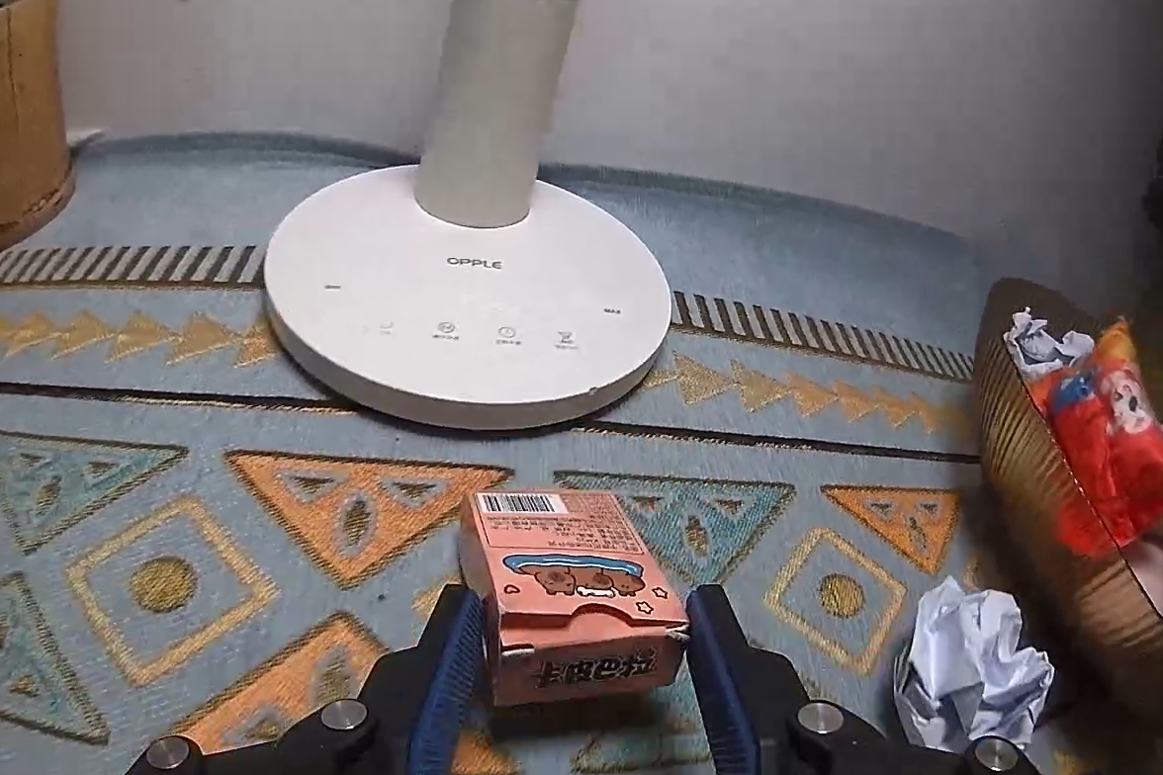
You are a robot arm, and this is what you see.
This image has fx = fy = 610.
The width of the orange box at (x=582, y=612) is 3.8cm.
The real-world distance between the white desk lamp at (x=450, y=291) and the orange box at (x=582, y=612) is approximately 13.1cm.
Measured from the camera, the farther of the orange box at (x=582, y=612) and the white desk lamp at (x=450, y=291) is the white desk lamp.
